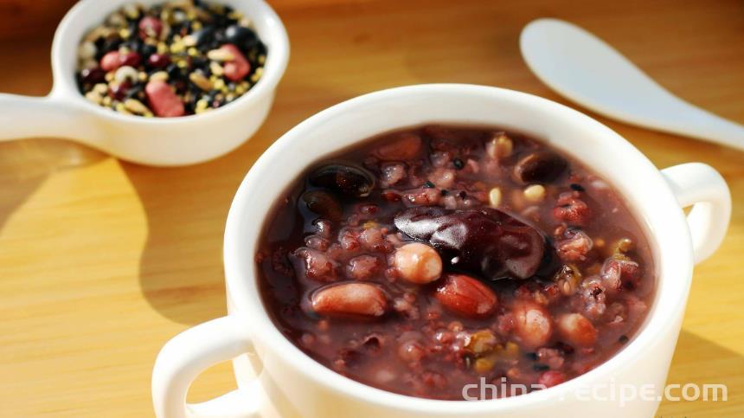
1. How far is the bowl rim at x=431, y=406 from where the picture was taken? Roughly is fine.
12 inches
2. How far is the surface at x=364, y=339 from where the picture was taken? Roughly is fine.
13 inches
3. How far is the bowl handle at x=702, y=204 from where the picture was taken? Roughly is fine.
15 inches
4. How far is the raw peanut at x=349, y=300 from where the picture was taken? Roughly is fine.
13 inches
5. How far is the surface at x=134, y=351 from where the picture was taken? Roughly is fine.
16 inches
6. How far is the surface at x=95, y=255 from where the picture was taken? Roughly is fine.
17 inches
